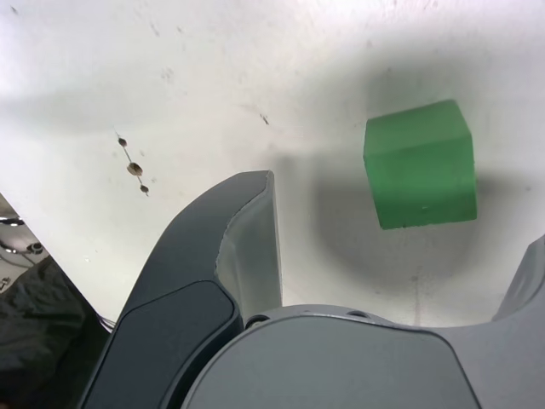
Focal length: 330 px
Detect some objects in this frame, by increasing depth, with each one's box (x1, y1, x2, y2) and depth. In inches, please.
green cube: [364, 101, 477, 229]; 5.2 in
black fabric: [0, 257, 106, 409]; 25.9 in

